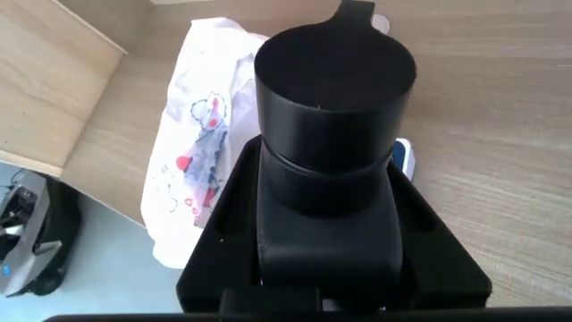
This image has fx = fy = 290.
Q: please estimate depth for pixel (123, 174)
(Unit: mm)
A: about 573 millimeters
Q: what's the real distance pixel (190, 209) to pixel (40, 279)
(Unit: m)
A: about 1.645 meters
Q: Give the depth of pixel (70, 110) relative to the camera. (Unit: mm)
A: about 647 millimeters
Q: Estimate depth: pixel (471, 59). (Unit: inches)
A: about 14.3 inches
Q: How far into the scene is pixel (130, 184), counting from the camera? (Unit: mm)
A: about 554 millimeters
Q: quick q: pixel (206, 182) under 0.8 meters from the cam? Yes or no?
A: yes
